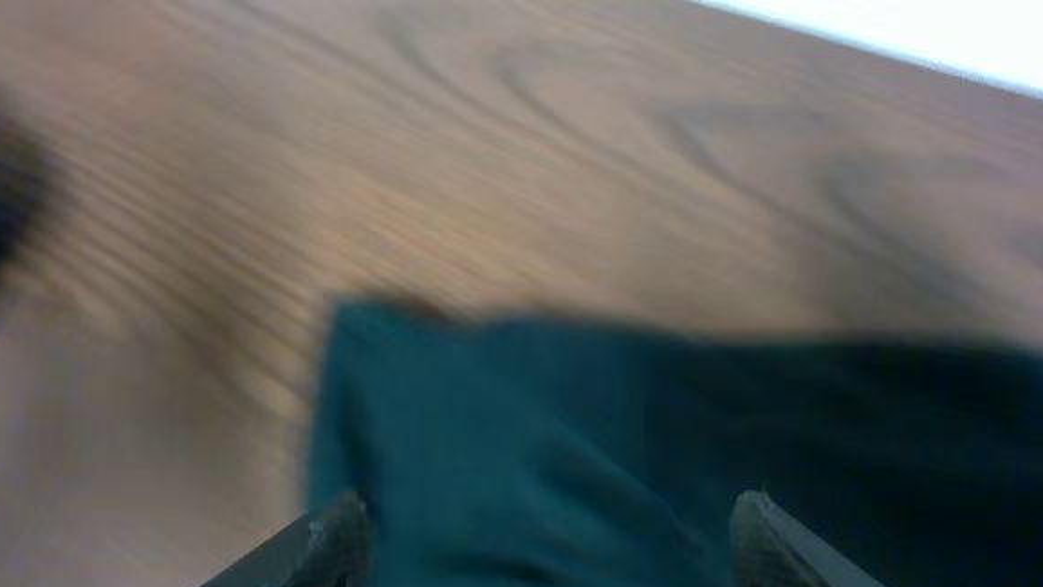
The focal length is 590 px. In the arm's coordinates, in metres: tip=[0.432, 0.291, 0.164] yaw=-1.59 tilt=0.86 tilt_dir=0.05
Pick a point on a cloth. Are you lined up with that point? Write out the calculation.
Cloth: pixel (547, 448)
Going straight down, the gripper lands at: (583, 570)
Error right in the picture ≈ -0.015 m
Error up in the picture ≈ 0.052 m
Picture right, in the arm's axes = (cos(yaw), sin(yaw)) = (cos(-1.59), sin(-1.59)) = (-0.019, -1.000)
Picture up, in the arm's axes = (-sin(yaw), cos(yaw)) = (1.000, -0.019)
Move = error right · picture right + error up · picture up = -0.015 · (-0.019, -1.000) + 0.052 · (1.000, -0.019) = (0.052, 0.014) m
New position = tip + move = (0.432, 0.291) + (0.052, 0.014) = (0.484, 0.305) m
Distance to move = √(0.052² + 0.014²) = 0.054 m
Lined up (within 0.02 m)? 0.054 ≥ 0.02, so no
